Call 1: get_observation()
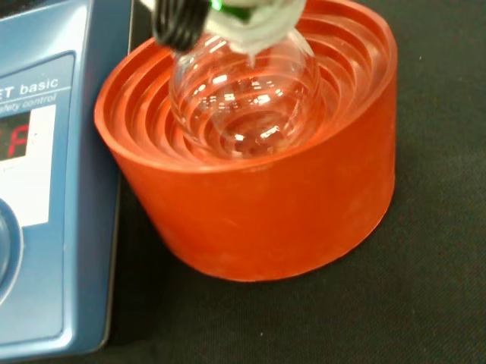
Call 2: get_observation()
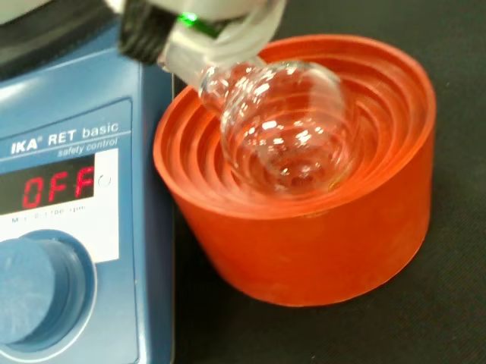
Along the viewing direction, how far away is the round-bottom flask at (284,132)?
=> about 15.3 cm
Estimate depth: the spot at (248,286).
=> about 16.1 cm
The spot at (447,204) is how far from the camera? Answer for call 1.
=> about 15.3 cm
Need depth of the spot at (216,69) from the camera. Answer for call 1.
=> about 14.3 cm
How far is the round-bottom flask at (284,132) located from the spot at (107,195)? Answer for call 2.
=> about 6.2 cm
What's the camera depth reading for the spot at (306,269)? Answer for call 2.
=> about 14.3 cm
